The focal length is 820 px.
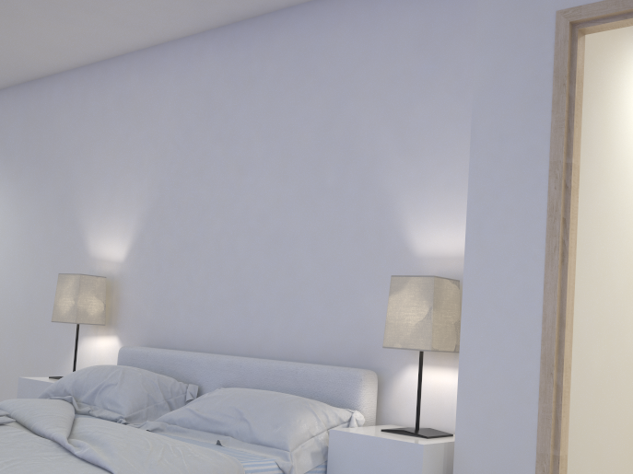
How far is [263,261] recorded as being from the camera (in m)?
3.86

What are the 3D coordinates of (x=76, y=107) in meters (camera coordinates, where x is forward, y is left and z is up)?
(5.04, 1.49, 0.81)

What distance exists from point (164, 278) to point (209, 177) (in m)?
0.60

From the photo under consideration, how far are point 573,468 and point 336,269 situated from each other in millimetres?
1300

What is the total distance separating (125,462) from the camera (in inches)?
92.8

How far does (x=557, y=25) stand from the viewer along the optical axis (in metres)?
2.75

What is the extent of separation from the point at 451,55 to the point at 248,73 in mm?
1158

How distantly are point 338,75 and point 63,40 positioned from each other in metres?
1.81

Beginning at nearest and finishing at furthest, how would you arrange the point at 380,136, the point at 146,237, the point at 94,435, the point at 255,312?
the point at 94,435
the point at 380,136
the point at 255,312
the point at 146,237

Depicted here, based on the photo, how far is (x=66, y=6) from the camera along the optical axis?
13.5ft

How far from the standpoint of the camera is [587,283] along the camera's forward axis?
9.39ft

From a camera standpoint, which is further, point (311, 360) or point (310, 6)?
point (310, 6)

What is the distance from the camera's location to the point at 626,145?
125 inches

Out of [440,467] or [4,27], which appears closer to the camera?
[440,467]

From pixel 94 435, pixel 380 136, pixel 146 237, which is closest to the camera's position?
pixel 94 435

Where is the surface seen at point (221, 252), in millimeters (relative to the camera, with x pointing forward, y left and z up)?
(4050, 473, -78)

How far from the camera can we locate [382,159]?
3.50 metres

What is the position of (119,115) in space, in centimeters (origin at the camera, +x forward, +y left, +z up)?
(474, 115, 71)

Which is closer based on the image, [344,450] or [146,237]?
[344,450]

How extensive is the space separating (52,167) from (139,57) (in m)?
0.98

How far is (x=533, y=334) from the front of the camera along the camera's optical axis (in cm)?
265

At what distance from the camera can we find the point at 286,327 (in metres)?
3.72

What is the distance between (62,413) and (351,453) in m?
1.14
